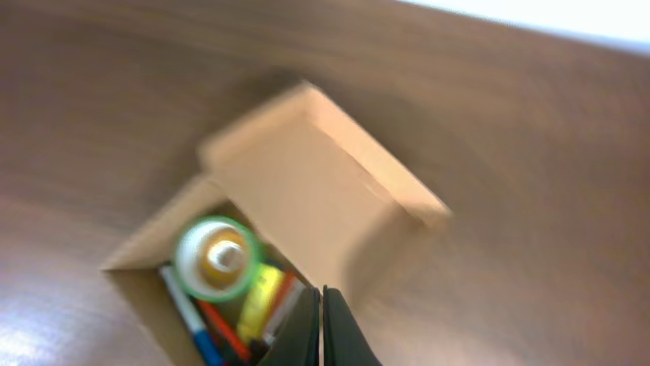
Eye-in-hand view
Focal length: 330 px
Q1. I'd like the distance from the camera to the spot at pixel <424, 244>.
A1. 388 mm

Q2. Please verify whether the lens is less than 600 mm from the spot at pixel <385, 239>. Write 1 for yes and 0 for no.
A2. 1

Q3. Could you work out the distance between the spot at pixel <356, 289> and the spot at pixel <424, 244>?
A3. 95 mm

